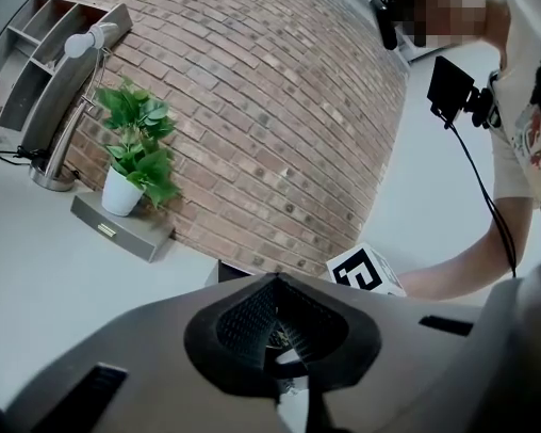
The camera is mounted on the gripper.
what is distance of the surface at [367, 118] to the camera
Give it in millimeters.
673 millimeters
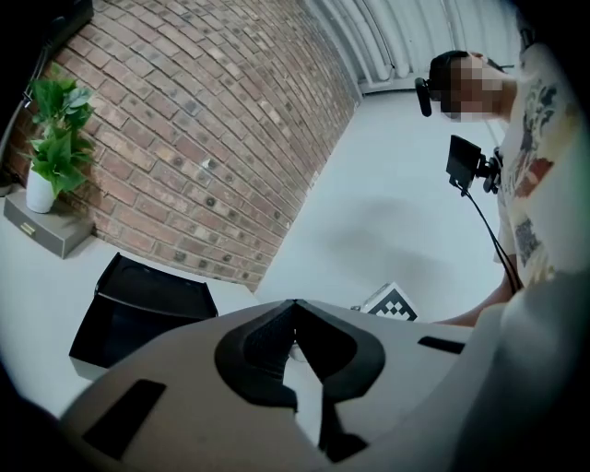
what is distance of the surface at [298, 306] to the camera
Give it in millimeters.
98 millimeters
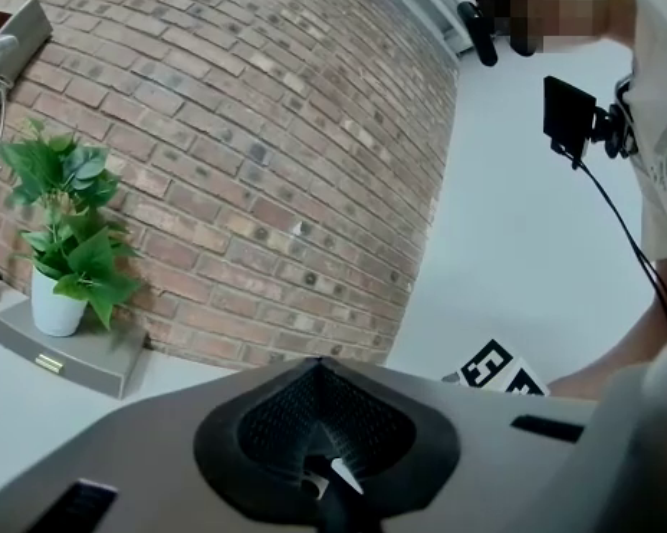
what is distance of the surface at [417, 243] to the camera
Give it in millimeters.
823 millimeters
